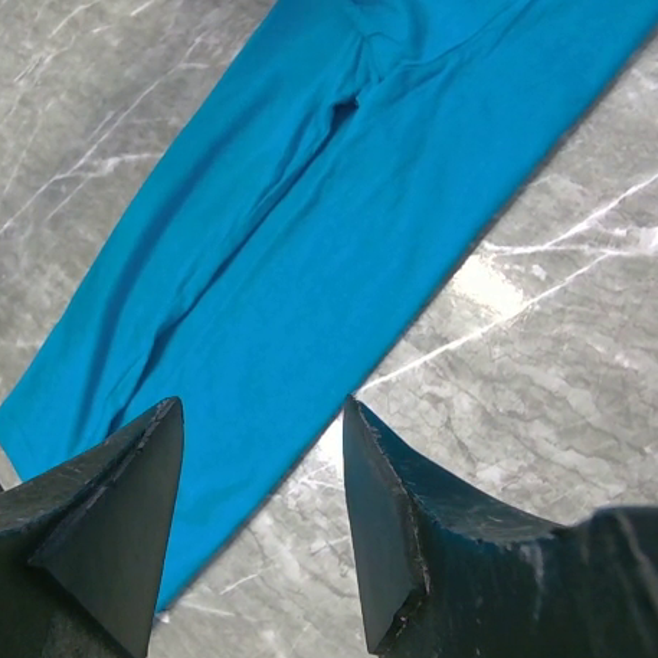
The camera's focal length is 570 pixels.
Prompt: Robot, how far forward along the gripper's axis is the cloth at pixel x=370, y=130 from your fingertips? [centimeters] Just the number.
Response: 22.8

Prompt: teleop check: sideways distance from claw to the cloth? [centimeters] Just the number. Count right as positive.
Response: 5.6

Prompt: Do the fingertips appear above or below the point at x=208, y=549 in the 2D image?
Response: above

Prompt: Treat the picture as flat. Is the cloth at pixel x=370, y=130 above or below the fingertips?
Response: above

